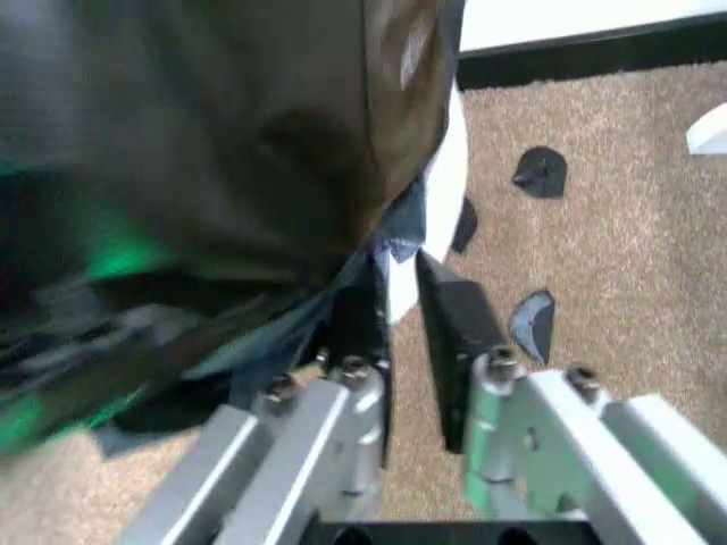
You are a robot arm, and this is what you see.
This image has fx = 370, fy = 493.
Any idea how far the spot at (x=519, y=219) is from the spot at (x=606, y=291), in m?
My estimate is 0.12 m.

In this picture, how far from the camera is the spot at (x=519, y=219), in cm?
47 cm from the camera.

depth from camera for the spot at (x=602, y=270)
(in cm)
I'd estimate 43 cm.

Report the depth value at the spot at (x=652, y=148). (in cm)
Maybe 46 cm.

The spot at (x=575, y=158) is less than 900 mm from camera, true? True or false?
True

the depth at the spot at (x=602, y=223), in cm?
Approximately 45 cm.

